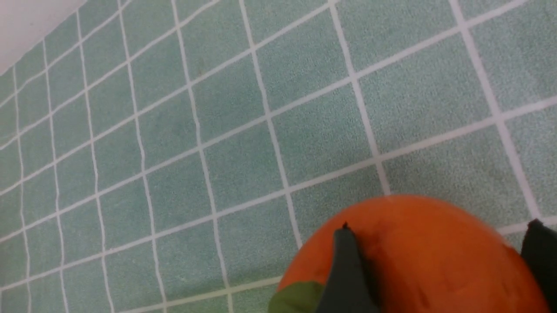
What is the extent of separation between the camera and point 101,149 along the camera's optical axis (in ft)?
0.937

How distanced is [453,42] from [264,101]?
0.095 m

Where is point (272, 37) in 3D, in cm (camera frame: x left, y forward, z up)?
(0.8, 21.2, 6.8)

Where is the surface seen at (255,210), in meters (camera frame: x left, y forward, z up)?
(0.017, 0.208, -0.025)

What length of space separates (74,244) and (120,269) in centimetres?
5.6

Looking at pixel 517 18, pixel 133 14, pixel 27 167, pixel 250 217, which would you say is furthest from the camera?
pixel 27 167

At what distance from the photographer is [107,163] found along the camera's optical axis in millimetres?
280

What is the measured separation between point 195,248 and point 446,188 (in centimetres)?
14.1

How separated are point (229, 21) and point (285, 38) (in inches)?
1.68

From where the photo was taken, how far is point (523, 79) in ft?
0.494

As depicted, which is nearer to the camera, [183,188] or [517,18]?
[517,18]

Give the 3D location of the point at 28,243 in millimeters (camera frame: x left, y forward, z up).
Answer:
(214, 328, -66)

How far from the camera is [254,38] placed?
218 mm

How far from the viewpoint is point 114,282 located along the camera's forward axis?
26.5 cm

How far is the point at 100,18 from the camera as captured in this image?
0.300 metres

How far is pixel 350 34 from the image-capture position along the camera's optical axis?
188mm

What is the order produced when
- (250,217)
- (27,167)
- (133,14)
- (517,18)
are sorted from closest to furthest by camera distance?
(517,18) < (250,217) < (133,14) < (27,167)

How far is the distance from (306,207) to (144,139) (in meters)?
0.129

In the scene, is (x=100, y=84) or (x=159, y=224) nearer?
(x=159, y=224)

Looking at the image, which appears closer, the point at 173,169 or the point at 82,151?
the point at 173,169

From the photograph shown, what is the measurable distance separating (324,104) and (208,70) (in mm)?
82

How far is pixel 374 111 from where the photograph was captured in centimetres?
18.0

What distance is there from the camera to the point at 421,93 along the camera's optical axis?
0.170m
